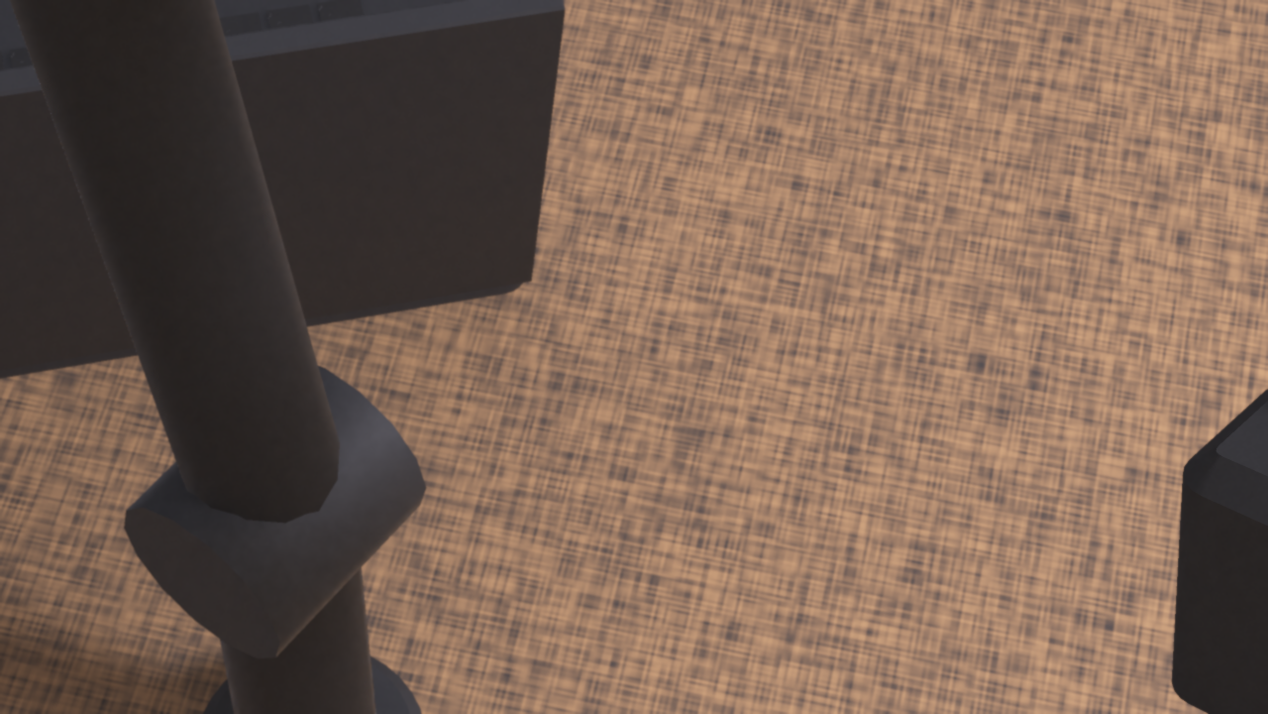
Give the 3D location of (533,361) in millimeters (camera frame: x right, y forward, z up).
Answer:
(-35, 1006, -2)

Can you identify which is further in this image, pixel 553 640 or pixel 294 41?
pixel 553 640

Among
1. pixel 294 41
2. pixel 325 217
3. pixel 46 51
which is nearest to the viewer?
pixel 46 51

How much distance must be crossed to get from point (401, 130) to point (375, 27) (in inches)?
2.58

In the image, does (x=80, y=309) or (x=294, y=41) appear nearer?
(x=294, y=41)

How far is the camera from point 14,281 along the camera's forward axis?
91.8 cm

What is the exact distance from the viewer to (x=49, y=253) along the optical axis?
2.965 feet

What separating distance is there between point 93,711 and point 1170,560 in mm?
360

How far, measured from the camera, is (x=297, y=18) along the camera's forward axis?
3.512 feet

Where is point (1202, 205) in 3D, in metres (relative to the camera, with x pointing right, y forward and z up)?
(0.207, 1.052, 0.055)

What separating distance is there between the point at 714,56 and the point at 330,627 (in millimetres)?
366

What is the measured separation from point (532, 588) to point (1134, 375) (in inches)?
8.95

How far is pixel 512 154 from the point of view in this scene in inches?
35.73

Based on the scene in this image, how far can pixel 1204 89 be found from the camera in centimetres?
108.1

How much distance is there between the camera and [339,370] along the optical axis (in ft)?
3.285

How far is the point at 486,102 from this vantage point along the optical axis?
868 mm

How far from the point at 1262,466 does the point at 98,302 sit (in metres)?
0.575

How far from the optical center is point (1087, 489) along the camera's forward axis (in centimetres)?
98.4

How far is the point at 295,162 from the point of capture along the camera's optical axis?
0.879 metres

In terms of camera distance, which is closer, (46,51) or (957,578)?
(46,51)

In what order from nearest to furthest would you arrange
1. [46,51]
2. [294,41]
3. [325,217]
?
[46,51], [294,41], [325,217]

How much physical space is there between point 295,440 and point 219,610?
2.56 inches

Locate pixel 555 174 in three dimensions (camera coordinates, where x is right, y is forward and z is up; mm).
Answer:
(-29, 1051, 67)
